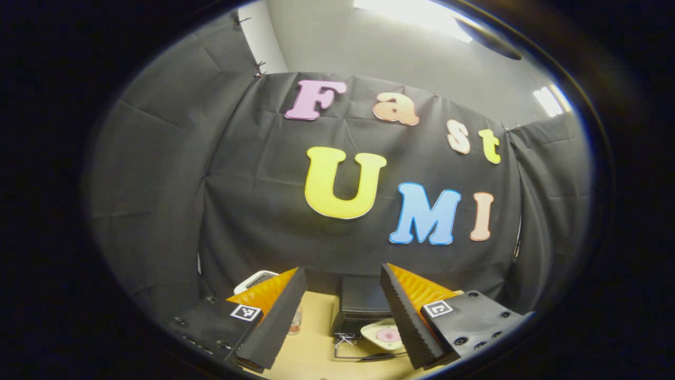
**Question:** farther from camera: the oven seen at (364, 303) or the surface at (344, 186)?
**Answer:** The surface at (344, 186).

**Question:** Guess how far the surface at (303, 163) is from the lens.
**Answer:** 29.3 inches.

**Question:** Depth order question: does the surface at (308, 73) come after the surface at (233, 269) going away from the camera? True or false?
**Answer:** True.

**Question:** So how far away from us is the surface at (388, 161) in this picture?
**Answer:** 29.3 inches.

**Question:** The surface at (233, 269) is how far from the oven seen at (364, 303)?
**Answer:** 26.3 inches.

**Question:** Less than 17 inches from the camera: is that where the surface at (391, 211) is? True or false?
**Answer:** False.

